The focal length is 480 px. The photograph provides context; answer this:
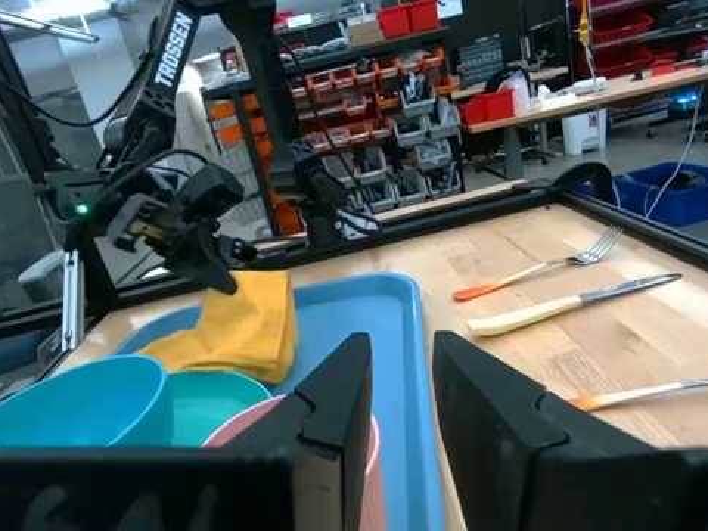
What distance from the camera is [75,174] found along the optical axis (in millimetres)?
483

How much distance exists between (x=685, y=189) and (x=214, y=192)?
2.641 metres

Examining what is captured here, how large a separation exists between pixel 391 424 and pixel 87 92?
213.74 inches

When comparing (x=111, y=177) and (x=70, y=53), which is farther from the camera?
(x=70, y=53)

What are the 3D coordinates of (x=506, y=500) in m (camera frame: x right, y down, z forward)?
(0.022, 0.033, 0.067)

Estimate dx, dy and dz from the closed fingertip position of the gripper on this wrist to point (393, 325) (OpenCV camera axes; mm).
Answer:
(29, 42, 375)

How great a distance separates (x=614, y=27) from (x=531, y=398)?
4.737 metres

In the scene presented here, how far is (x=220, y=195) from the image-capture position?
0.500 m

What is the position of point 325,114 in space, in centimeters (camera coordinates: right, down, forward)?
(-13.8, -72.2, 227.5)

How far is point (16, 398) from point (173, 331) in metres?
0.253

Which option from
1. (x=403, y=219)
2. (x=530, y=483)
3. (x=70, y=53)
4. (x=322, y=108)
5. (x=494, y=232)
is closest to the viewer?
(x=530, y=483)

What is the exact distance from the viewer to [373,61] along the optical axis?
2142mm

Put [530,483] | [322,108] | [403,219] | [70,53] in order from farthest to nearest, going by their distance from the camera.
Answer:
1. [70,53]
2. [322,108]
3. [403,219]
4. [530,483]

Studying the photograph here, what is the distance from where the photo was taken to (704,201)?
2376mm

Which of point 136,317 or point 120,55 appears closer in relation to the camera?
point 136,317

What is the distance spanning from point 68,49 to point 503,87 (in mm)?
4381

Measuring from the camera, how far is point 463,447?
0.084 m

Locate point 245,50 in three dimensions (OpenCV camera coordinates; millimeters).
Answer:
(-149, -294, 650)

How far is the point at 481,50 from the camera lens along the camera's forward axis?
12.634 ft

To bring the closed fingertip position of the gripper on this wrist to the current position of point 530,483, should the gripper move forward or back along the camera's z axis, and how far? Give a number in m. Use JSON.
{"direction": "back", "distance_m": 0.049}

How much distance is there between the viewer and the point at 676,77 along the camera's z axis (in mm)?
2285

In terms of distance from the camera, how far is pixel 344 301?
1.865ft

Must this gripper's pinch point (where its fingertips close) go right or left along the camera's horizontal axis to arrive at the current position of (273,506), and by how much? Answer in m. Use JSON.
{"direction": "left", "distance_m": 0.016}

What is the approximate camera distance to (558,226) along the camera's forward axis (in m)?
0.630

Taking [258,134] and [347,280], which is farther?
[258,134]

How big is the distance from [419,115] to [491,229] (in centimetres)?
162.8

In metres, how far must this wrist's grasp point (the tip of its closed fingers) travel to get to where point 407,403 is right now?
0.266
